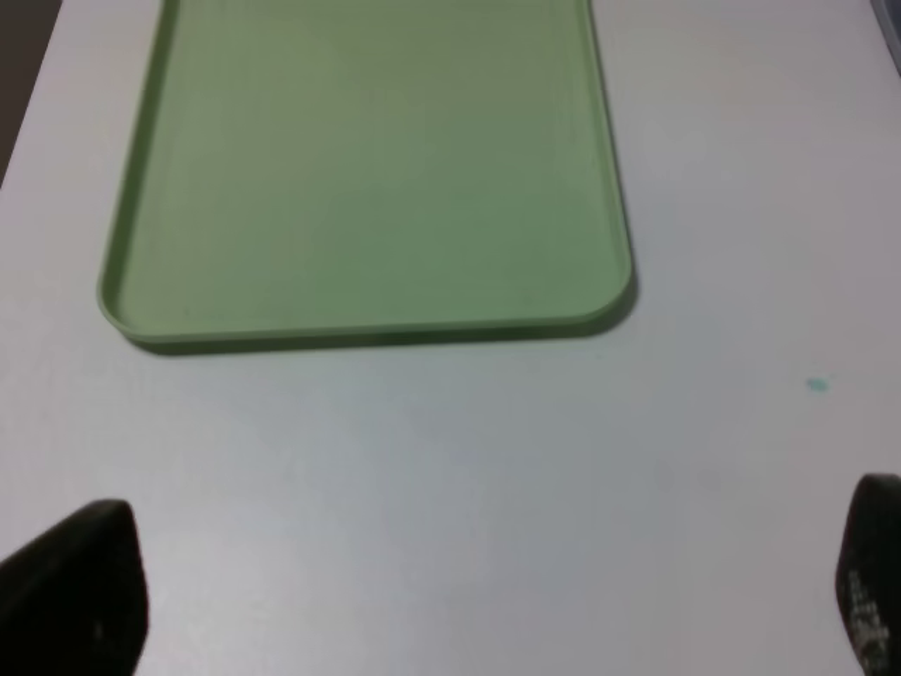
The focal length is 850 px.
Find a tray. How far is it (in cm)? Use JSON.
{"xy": [368, 334], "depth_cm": 42.4}
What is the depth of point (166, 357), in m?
0.42
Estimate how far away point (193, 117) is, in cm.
50.7
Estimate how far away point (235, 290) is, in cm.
44.0
